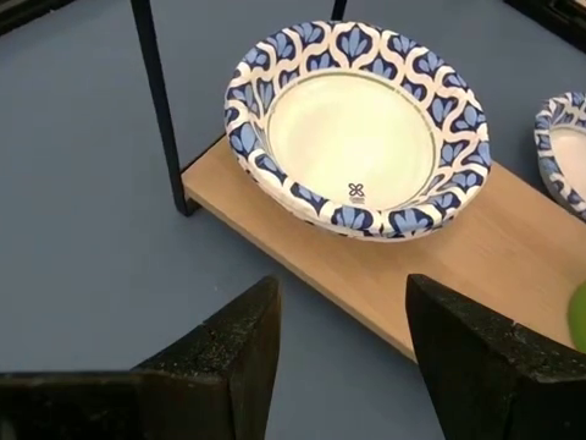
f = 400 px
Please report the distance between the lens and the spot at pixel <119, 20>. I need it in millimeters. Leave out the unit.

397

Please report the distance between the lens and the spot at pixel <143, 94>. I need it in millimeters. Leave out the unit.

360

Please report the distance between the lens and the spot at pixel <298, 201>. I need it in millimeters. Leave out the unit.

239

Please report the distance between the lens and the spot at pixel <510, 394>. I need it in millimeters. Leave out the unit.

60

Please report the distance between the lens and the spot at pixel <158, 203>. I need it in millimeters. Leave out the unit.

312

